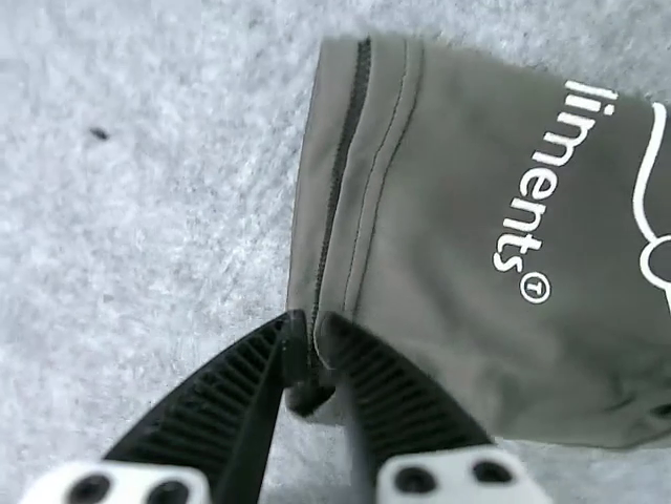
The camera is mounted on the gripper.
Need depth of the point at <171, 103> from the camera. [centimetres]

17.6 cm.

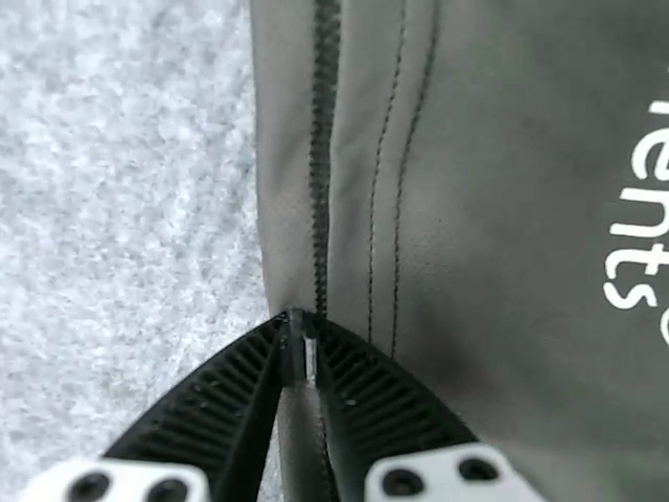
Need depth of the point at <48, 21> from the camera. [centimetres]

10.4 cm.

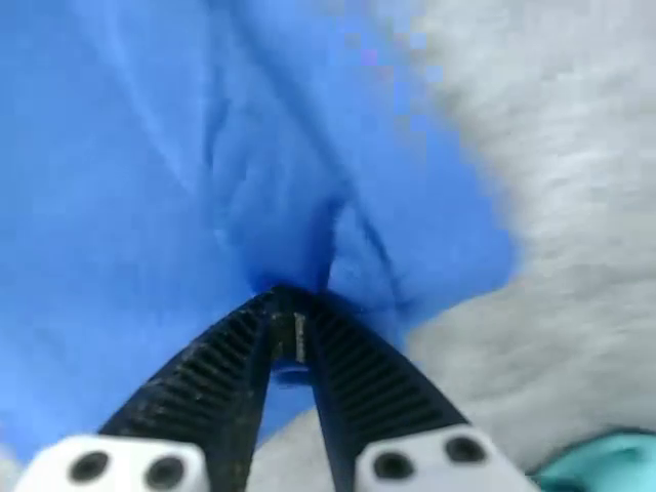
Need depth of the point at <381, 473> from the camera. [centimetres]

7.5 cm.

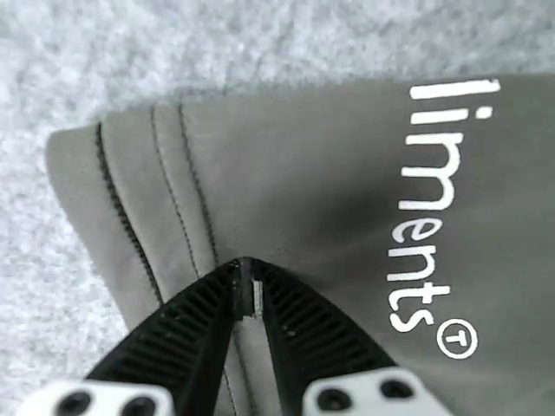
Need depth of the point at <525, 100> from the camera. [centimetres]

9.7 cm.

